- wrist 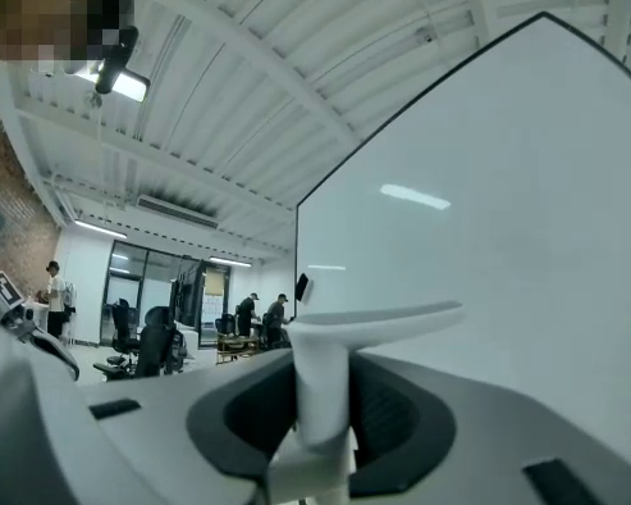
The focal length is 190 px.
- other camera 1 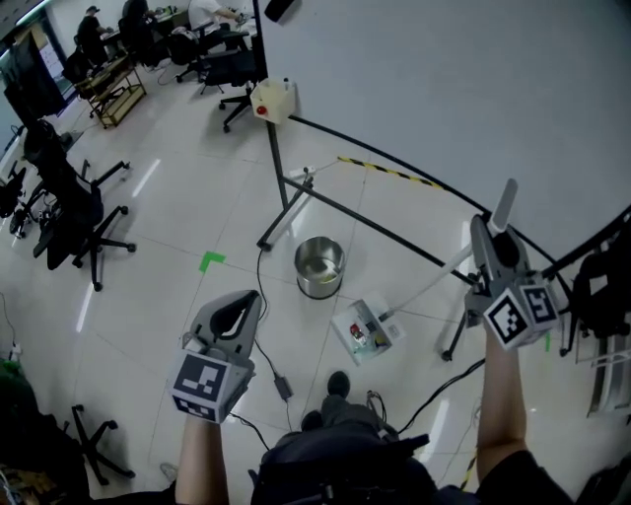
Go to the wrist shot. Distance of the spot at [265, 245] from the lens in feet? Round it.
About 16 feet
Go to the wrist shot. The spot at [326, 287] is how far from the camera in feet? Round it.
About 2 feet
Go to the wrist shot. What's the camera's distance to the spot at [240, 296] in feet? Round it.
About 16 feet
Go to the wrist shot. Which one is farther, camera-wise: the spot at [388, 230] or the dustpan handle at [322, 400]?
The spot at [388, 230]
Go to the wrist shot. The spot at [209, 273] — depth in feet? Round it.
About 16 feet
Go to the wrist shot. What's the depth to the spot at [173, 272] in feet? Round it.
About 14 feet
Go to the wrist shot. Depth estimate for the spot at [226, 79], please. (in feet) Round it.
About 4 feet
